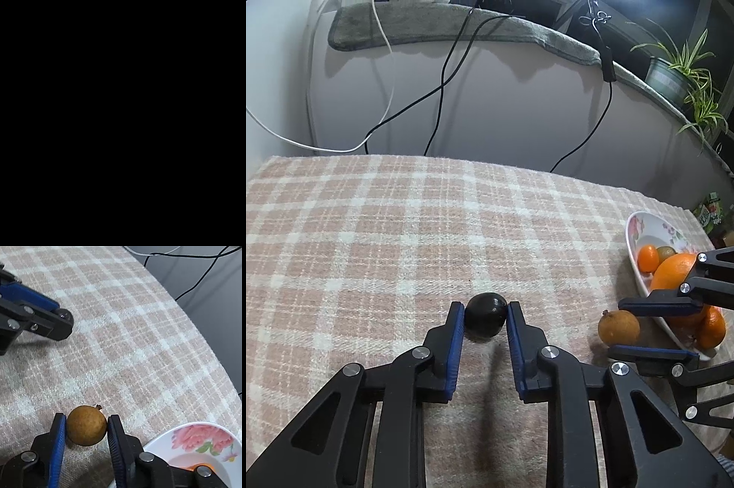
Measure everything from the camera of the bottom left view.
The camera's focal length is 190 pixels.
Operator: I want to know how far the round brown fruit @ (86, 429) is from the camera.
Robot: 10.9 centimetres
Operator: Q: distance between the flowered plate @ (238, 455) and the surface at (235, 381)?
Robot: 27.8 centimetres
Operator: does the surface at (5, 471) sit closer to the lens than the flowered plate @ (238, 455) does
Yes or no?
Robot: yes
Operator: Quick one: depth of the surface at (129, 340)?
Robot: 19.5 centimetres
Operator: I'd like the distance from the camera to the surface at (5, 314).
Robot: 8.9 centimetres
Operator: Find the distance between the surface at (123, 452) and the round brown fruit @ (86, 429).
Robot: 3.3 centimetres
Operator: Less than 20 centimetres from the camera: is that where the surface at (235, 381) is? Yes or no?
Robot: no
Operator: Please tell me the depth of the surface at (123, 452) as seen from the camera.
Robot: 8.4 centimetres
